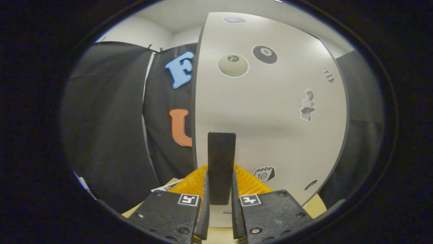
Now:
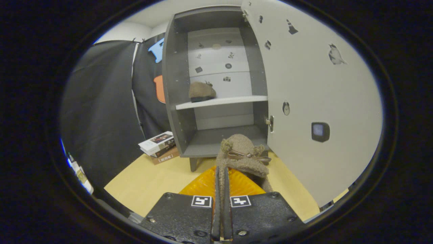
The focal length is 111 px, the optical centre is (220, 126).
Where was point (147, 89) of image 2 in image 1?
[161, 122]
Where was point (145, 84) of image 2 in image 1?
[159, 115]
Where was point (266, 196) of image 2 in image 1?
on the gripper
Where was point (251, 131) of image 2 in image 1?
hidden
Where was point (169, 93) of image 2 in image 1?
hidden
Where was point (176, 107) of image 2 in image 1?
hidden
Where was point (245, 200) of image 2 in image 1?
on the gripper
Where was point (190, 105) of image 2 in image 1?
hidden
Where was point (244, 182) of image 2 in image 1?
on the gripper
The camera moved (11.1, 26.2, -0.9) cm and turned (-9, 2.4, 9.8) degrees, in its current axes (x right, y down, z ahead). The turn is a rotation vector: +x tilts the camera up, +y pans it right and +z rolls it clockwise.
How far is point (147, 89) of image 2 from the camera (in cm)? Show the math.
In image 1: (161, 122)
Lens distortion: too large to triangulate
Depth by eye ≈ 75.5 cm
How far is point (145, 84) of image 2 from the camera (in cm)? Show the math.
In image 1: (159, 115)
Lens distortion: too large to triangulate
Depth by eye ≈ 74.2 cm
